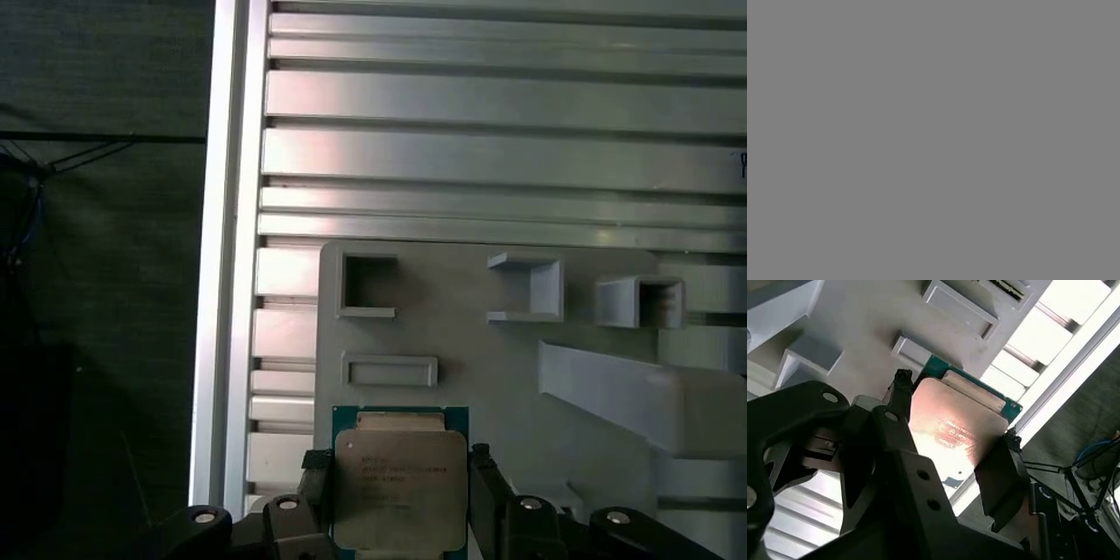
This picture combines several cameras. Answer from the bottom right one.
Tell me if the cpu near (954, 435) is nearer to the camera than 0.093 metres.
no
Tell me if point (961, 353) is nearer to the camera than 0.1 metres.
no
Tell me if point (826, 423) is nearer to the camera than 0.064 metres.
no
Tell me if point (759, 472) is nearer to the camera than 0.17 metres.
yes
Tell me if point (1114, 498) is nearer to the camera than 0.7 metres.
no
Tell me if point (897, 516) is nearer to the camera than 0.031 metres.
no
